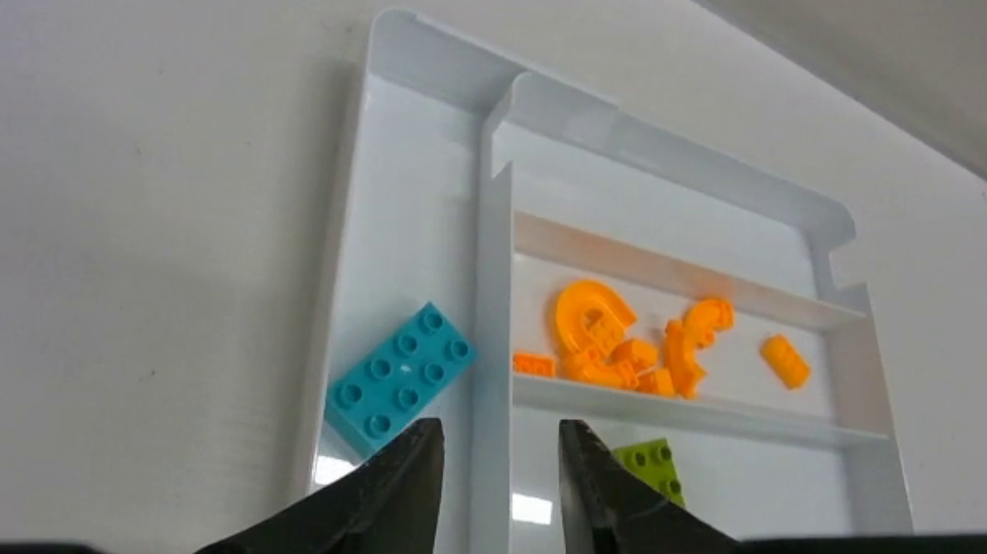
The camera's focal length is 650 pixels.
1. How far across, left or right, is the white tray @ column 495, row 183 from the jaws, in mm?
Left: 12mm
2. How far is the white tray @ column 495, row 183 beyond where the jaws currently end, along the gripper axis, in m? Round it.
0.18m
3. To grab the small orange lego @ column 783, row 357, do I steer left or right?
Right
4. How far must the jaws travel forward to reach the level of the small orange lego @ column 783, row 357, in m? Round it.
0.17m
